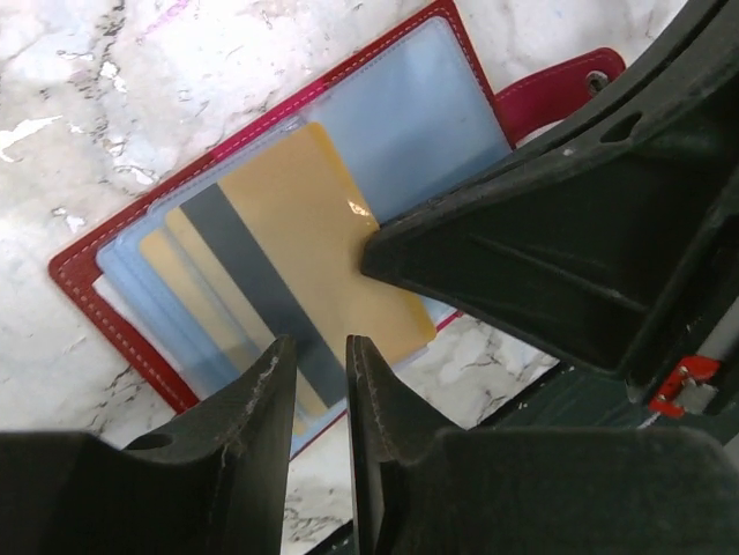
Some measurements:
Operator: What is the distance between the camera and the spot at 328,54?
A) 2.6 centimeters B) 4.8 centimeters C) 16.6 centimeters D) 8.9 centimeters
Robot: C) 16.6 centimeters
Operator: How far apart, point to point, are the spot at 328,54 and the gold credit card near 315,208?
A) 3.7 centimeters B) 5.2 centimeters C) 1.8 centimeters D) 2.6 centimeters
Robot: B) 5.2 centimeters
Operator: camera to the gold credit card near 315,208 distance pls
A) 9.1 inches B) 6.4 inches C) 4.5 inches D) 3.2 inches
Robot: B) 6.4 inches
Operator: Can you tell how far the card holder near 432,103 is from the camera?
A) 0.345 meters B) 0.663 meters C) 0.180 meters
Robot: C) 0.180 meters
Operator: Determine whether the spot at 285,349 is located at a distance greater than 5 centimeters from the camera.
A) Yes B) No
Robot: A) Yes
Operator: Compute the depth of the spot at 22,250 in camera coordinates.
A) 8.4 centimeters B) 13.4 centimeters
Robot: B) 13.4 centimeters
